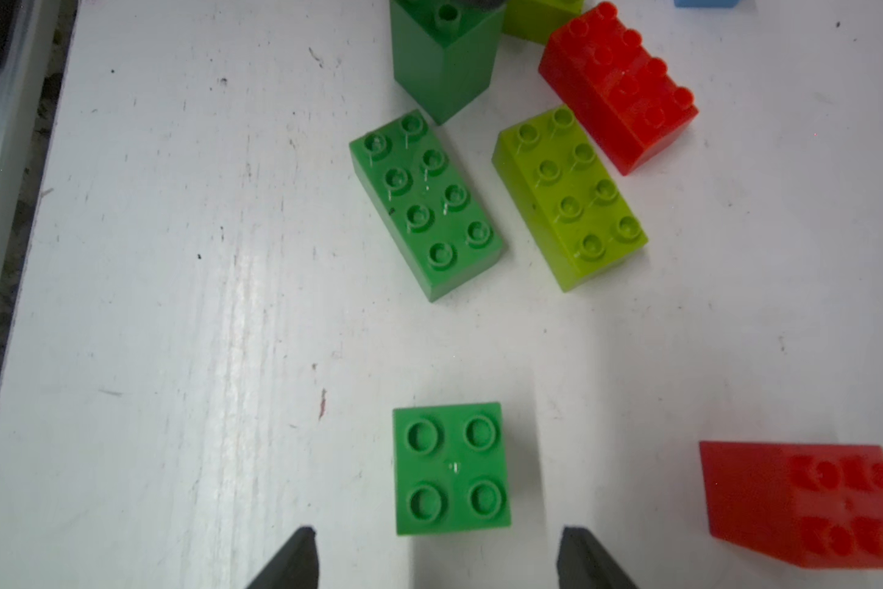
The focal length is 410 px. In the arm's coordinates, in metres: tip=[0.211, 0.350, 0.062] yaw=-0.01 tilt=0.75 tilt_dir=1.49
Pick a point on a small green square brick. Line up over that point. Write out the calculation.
Small green square brick: pixel (451, 469)
Going straight down, the gripper lands at: (433, 538)
Gap right in the picture: about 0.005 m
Gap up in the picture: about 0.017 m
Picture right, in the arm's axes = (cos(yaw), sin(yaw)) = (cos(-0.01), sin(-0.01)) = (1.000, -0.010)
Picture up, in the arm's axes = (-sin(yaw), cos(yaw)) = (0.010, 1.000)
Move = gap right * picture right + gap up * picture up = 0.005 * (1.000, -0.010) + 0.017 * (0.010, 1.000) = (0.005, 0.017) m
Target = tip + move = (0.211, 0.350) + (0.005, 0.017) = (0.216, 0.367) m
Length of the move = sqrt(0.005^2 + 0.017^2) = 0.018 m
Already lined up (within 0.02 m)? 0.018 < 0.02, so yes
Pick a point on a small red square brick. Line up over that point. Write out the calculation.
Small red square brick: pixel (804, 503)
Going straight down, the gripper lands at: (433, 538)
Gap right in the picture: about 0.110 m
Gap up in the picture: about 0.008 m
Picture right, in the arm's axes = (cos(yaw), sin(yaw)) = (cos(-0.01), sin(-0.01)) = (1.000, -0.010)
Picture up, in the arm's axes = (-sin(yaw), cos(yaw)) = (0.010, 1.000)
Move = gap right * picture right + gap up * picture up = 0.110 * (1.000, -0.010) + 0.008 * (0.010, 1.000) = (0.110, 0.007) m
Target = tip + move = (0.211, 0.350) + (0.110, 0.007) = (0.321, 0.357) m
Length of the move = sqrt(0.110^2 + 0.007^2) = 0.110 m
Already lined up (within 0.02 m)? 0.110 >= 0.02, so no
